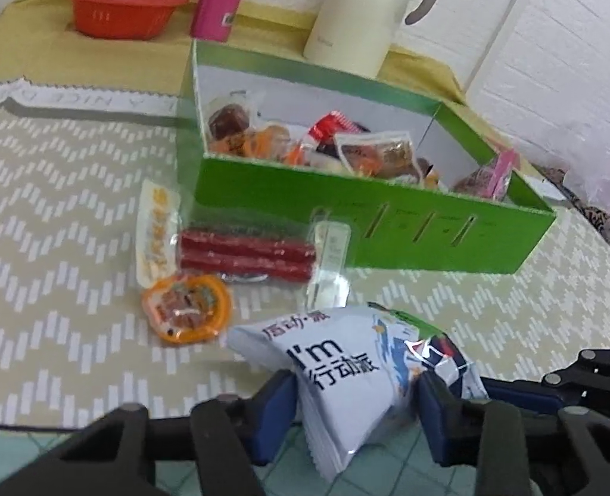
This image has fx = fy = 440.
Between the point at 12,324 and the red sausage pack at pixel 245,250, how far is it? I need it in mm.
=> 129 millimetres
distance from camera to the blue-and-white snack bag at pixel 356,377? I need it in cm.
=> 14.1 centimetres
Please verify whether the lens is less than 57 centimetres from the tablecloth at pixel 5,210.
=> Yes
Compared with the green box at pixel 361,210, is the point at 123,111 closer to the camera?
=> No
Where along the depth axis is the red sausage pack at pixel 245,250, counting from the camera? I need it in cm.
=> 23.2 centimetres
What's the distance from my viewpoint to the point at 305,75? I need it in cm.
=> 40.3 centimetres
